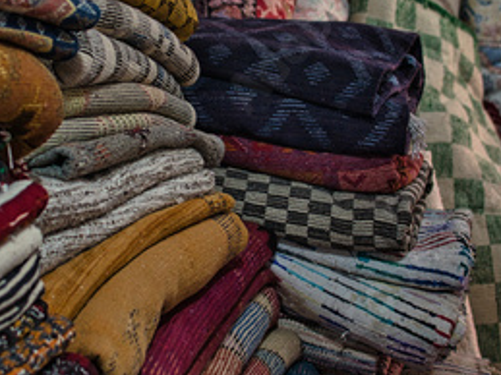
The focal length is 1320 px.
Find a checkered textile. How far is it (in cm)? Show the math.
Position in the image: (329, 211)
Opposite edges: (217, 186), (420, 223)
Size in the image = √((420 − 217)² + (223 − 186)²) = 206 px
True size ≈ 44.7 cm
Depth = focal length × true size / size in the image = 1320 × 44.7 / 206 = 286.4 cm
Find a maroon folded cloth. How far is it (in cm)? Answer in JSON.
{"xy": [192, 331], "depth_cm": 236.8}
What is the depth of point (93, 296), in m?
2.15
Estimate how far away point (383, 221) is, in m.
2.82
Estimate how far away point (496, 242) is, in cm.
370.1
